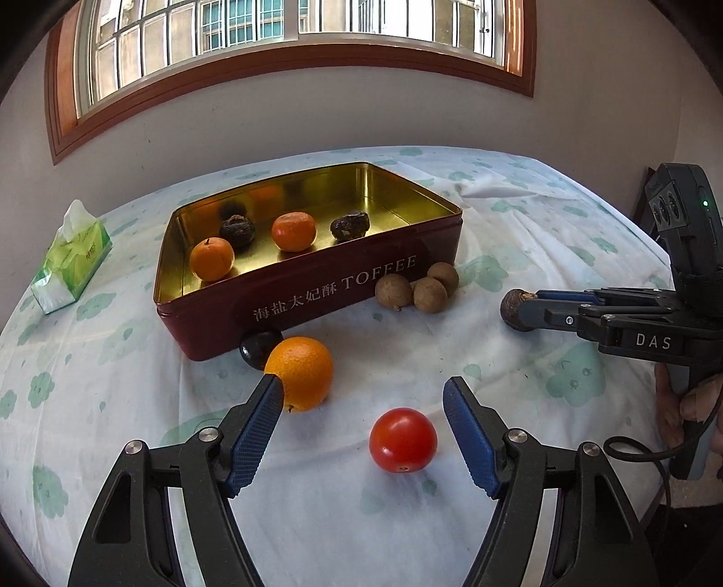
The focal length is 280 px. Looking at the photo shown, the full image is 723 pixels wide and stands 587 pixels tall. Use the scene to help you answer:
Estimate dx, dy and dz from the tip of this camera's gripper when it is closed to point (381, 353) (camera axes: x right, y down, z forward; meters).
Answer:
(0.012, -0.006, 0.039)

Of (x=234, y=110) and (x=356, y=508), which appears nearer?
(x=356, y=508)

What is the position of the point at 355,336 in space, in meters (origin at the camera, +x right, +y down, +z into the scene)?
(-0.005, 0.020, 0.180)

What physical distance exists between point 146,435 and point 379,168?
1.085 feet

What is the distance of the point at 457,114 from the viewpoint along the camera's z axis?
2.127 feet

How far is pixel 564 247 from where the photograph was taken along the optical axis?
249 mm

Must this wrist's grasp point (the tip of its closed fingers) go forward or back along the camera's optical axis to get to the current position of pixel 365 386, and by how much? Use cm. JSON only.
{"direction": "forward", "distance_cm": 2.2}

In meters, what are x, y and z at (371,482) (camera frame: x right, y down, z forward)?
(0.004, 0.084, 0.113)

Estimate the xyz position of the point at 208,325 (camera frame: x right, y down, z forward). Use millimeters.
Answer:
(-94, 12, 151)

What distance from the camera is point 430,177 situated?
398mm

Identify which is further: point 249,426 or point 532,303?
point 532,303

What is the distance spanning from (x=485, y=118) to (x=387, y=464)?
3.115 feet

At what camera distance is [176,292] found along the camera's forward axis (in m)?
0.188

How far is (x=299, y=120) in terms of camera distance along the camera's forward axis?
22.50 inches

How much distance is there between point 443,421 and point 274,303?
12.1 centimetres

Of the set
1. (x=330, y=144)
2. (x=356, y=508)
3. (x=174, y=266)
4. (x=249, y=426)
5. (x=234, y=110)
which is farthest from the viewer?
(x=330, y=144)

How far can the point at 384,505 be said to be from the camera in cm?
10.4

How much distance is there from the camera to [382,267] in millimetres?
195

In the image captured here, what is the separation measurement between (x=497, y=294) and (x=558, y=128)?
42.99 inches

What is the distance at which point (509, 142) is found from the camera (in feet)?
2.436

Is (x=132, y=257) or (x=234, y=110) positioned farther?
(x=234, y=110)

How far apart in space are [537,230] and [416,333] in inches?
9.16

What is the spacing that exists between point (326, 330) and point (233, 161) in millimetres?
640

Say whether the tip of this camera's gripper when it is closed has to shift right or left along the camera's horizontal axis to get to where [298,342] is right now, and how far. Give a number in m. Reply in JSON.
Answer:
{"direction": "left", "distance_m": 0.033}

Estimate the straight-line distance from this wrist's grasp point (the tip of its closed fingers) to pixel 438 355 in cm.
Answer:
6.0

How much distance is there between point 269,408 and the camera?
9.3cm

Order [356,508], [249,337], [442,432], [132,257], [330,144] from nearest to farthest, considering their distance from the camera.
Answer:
[356,508], [442,432], [249,337], [132,257], [330,144]
